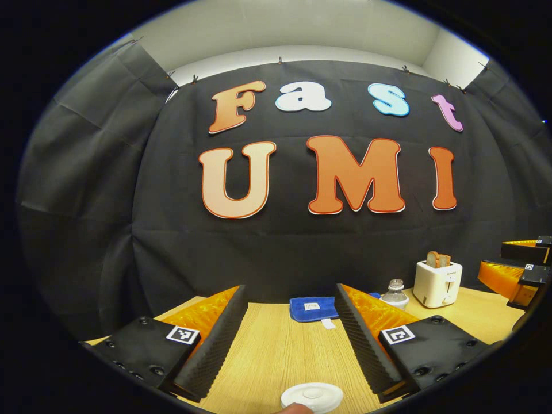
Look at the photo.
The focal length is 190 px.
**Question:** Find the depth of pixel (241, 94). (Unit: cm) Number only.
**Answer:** 65.5

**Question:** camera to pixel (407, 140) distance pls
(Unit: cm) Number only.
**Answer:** 50.8

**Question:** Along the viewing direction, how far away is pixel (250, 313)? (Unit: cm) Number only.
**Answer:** 54.2

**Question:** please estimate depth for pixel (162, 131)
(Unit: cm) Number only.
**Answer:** 66.5

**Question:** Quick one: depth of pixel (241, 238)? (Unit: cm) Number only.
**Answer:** 61.0

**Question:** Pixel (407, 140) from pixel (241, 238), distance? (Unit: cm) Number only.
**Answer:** 73.1

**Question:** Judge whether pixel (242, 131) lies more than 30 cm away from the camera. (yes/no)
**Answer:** Yes.

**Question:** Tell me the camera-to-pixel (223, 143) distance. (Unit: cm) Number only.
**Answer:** 64.0

